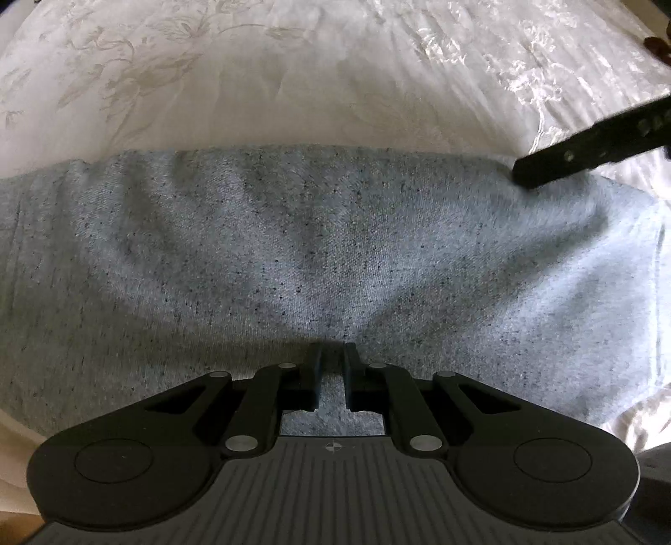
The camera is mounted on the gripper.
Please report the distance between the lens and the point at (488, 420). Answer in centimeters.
6.2 centimeters

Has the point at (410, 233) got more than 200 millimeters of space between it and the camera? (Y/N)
N

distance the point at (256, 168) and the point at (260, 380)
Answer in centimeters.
9.9 centimeters

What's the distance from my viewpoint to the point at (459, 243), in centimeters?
14.6 centimeters

